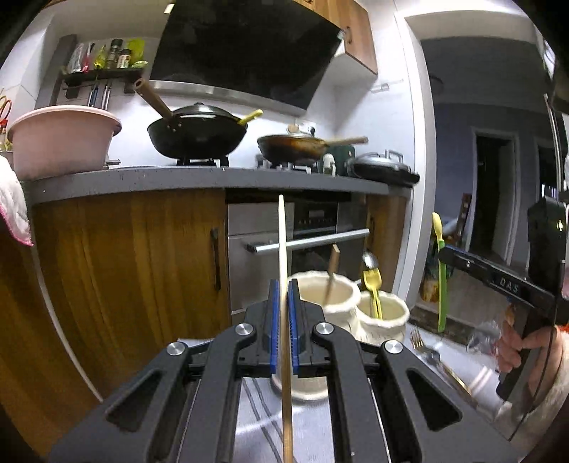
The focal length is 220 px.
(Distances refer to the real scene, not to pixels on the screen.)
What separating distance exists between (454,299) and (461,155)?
2533 millimetres

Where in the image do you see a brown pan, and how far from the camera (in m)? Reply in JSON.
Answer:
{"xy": [292, 147], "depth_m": 0.832}

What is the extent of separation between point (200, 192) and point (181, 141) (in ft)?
0.814

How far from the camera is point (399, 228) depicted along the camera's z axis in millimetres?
1080

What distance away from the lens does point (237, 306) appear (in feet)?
1.837

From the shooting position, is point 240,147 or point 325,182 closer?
point 325,182

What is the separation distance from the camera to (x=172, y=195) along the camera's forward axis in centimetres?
40.7

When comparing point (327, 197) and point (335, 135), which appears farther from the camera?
point (335, 135)

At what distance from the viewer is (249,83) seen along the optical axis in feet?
2.932

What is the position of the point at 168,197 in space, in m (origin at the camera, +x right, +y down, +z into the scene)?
(-0.231, -0.073, 0.402)

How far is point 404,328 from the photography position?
0.226 m

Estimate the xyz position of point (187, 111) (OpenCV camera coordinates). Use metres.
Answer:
(-0.274, -0.355, 0.525)

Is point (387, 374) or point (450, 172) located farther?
point (450, 172)

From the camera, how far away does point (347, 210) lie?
0.759 metres

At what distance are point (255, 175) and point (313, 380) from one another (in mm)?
419

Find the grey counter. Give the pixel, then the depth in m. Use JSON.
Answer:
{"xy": [213, 180], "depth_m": 0.428}

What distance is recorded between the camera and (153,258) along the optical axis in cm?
40.5

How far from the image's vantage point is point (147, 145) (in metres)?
0.782

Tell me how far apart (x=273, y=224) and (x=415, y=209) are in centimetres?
89.7
